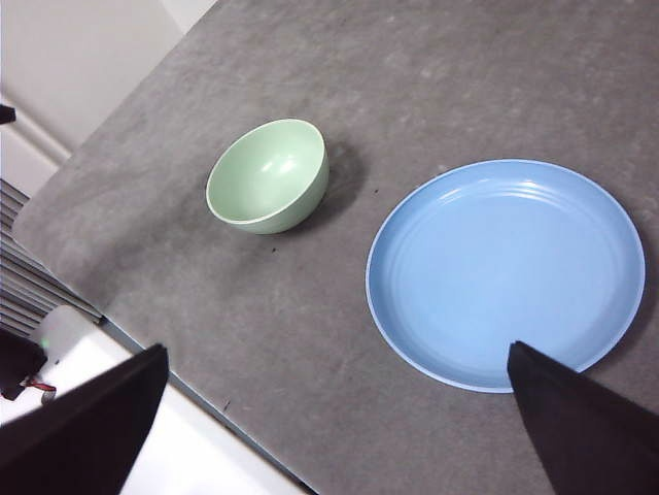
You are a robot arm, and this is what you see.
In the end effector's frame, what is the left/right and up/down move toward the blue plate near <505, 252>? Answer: 13.6 cm to the right and 7.0 cm down
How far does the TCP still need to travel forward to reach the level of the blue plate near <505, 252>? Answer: 24.7 cm
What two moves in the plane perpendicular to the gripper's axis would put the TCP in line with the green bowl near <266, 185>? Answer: 8.3 cm to the left and 5.6 cm down
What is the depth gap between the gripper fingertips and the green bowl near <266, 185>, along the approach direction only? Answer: 42.1 cm
